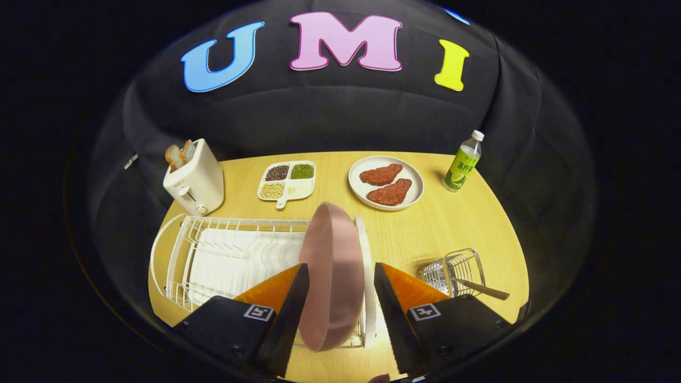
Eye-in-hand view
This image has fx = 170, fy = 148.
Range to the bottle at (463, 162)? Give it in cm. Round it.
Estimated at 36 centimeters.
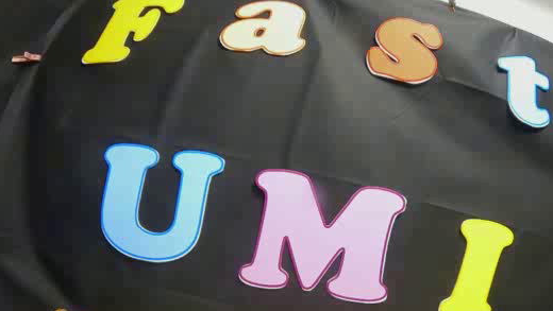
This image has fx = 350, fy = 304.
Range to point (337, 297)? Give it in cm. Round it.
Estimated at 71 centimeters.
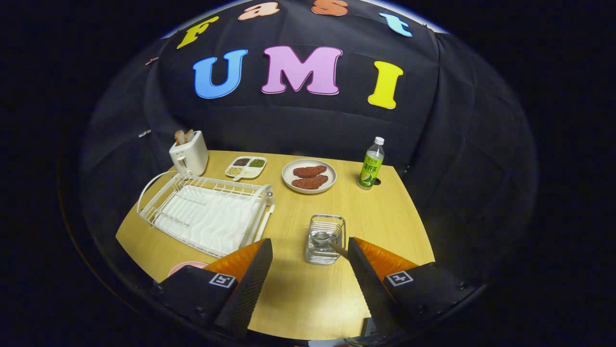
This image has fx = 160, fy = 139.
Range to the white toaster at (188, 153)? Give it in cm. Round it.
Estimated at 45 centimeters.
